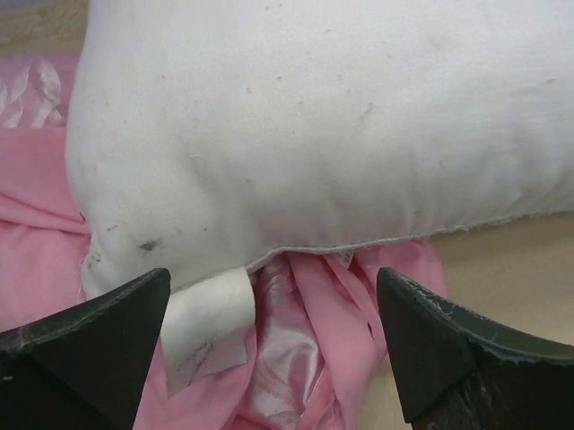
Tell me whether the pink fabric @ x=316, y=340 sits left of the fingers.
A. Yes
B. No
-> B. No
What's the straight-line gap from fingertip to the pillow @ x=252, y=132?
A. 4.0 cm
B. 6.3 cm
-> B. 6.3 cm
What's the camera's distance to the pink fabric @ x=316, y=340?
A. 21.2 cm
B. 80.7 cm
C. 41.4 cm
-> A. 21.2 cm
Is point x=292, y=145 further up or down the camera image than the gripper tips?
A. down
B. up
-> B. up
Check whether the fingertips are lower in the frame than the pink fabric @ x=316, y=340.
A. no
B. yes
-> A. no
